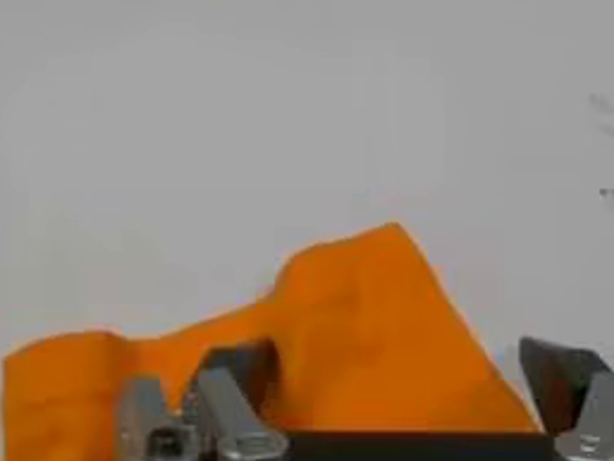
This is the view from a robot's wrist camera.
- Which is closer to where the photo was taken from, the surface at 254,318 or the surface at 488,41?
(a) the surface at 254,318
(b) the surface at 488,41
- (a) the surface at 254,318
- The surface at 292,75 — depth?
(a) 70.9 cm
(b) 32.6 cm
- (b) 32.6 cm
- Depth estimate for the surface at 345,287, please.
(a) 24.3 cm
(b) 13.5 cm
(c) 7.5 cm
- (a) 24.3 cm
